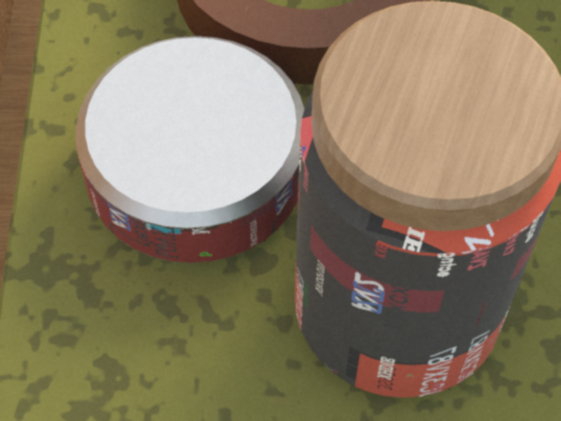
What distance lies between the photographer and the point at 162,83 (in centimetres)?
43.4

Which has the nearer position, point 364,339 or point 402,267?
point 402,267

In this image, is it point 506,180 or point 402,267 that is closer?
point 506,180

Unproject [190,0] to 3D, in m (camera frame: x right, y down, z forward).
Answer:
(-0.036, -0.085, 0.471)

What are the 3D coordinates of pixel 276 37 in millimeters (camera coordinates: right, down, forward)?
(-2, -68, 459)

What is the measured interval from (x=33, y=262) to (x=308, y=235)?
0.434ft

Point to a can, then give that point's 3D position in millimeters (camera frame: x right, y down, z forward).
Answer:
(191, 148), at (-32, -22, 419)

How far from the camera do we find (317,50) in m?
0.458

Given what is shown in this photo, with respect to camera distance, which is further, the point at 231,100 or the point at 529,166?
the point at 231,100

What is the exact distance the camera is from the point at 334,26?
462mm

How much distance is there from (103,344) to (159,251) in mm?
39

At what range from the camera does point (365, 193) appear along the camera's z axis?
30.4 cm

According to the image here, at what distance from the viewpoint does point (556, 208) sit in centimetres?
44.8

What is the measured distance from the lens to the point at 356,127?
30.8cm

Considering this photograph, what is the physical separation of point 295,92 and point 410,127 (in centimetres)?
13.2

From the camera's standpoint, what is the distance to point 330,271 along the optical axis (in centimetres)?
34.8

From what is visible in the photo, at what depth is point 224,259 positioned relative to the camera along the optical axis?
43.2cm

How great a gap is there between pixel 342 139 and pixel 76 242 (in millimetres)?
166
